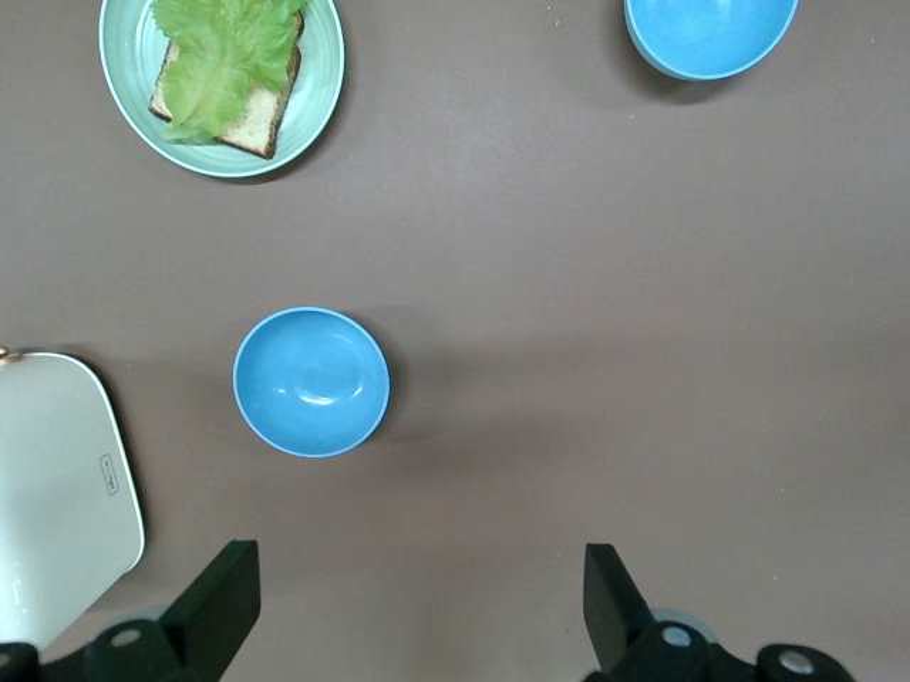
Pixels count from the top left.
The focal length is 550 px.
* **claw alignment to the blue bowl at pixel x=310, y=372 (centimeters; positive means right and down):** [-12.7, -0.8]
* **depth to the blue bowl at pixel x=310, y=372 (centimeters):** 50.8
